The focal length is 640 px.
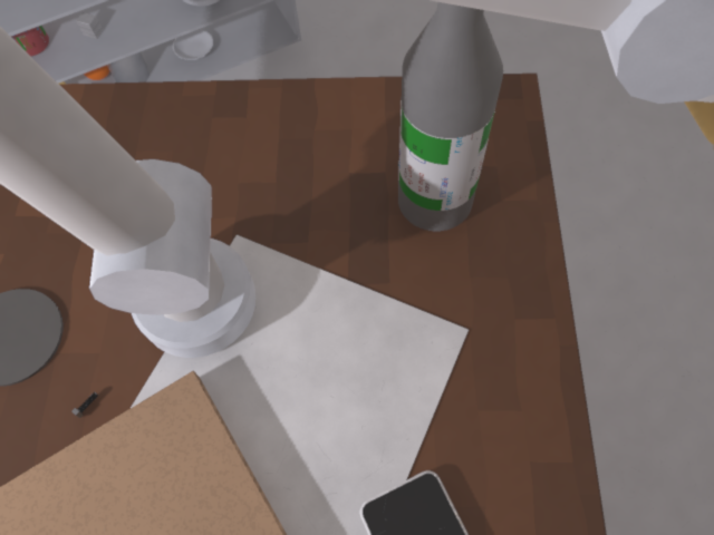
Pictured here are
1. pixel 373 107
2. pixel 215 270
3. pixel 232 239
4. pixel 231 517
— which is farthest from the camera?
pixel 373 107

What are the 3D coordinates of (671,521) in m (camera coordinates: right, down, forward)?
(0.555, 0.449, 1.125)

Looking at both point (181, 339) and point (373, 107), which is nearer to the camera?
point (181, 339)

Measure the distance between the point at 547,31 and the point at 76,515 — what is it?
5.108 feet

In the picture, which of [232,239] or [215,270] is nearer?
[215,270]

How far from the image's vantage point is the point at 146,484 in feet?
1.69

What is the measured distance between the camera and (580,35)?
1625mm

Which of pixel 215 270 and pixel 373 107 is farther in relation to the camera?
pixel 373 107

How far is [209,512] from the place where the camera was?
505 mm

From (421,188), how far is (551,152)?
100.3 cm

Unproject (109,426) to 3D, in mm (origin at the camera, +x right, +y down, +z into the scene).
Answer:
(-209, 134, 538)

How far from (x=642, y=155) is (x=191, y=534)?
1325 millimetres

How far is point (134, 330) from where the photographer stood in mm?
599

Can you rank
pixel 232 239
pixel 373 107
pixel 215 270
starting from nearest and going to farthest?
1. pixel 215 270
2. pixel 232 239
3. pixel 373 107

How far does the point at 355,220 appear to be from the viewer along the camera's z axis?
0.64 meters

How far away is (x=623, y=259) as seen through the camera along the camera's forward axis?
1.35 m

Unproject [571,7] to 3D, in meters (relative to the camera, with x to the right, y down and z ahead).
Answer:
(0.094, -0.114, 0.279)

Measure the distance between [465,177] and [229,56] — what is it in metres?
1.25

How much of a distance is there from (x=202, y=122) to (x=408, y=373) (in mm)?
362

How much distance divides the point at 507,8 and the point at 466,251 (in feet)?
1.17

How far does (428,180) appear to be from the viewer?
554mm

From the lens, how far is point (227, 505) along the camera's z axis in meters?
0.51

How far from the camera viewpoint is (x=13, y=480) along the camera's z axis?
521mm
